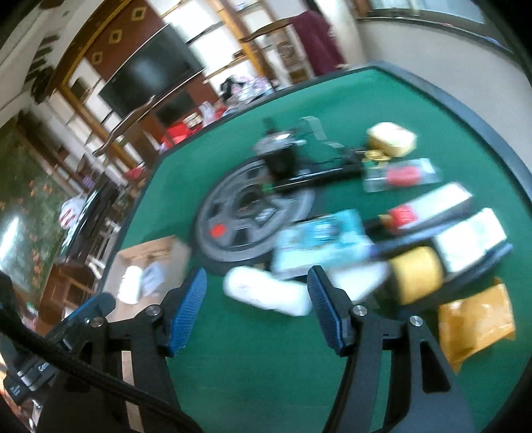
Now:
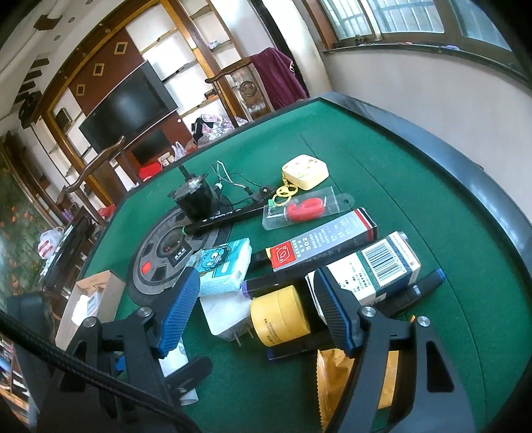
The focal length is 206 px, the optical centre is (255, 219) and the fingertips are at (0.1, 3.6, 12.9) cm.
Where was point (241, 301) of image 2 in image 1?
[367, 265]
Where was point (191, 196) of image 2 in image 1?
[286, 151]
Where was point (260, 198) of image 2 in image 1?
[355, 159]
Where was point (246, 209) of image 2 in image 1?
[342, 170]
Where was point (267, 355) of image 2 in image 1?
[400, 313]
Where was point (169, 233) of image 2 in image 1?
[242, 191]
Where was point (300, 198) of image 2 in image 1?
[397, 164]
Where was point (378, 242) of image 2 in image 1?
[480, 211]
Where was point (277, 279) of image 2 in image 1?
[403, 241]
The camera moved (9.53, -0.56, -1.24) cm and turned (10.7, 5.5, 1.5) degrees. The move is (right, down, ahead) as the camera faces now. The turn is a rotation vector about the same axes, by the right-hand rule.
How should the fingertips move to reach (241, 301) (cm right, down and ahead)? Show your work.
Match in image 1: (367, 265)
Lens distortion: too large to triangulate
Estimated depth ≈ 15.6 cm
Right of the camera ≈ -1.1 cm
Down from the camera ≈ 6.5 cm
Offset = (right, down, depth) - fingertips = (-1.1, 6.5, 15.6) - (0.1, 3.6, 12.9) = (-1.2, 2.9, 2.7) cm
Between the fingers? no
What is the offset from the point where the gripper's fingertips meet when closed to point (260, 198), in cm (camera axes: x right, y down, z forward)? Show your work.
Match in image 1: (355, 159)
Lens distortion: too large to triangulate
Estimated depth ≈ 26.9 cm
Right of the camera = (x - centre x) · depth / focal length = (260 - 255) · 26.9 / 206 = 0.7 cm
Down from the camera = (y - centre y) · depth / focal length = (198 - 219) · 26.9 / 206 = -2.7 cm
Offset = (right, down, depth) - fingertips = (0.7, -2.7, 26.9) - (0.1, 3.6, 12.9) = (0.6, -6.3, 14.0) cm
Between the fingers? no
